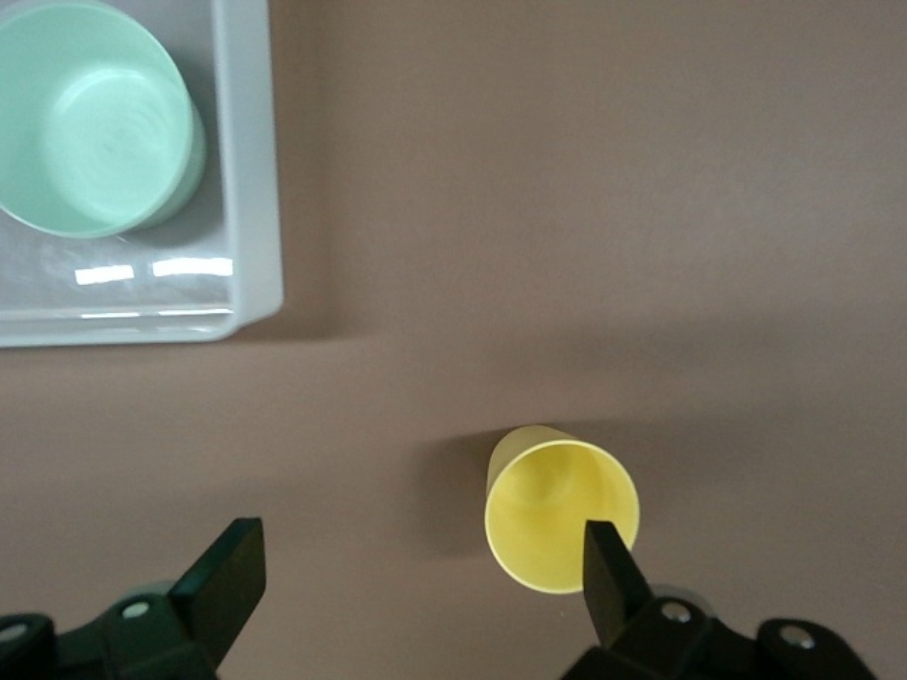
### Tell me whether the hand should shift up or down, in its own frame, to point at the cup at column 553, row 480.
down

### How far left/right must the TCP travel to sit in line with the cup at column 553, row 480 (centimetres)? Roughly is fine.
right: 7 cm

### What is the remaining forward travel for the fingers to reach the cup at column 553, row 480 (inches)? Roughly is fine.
7 in

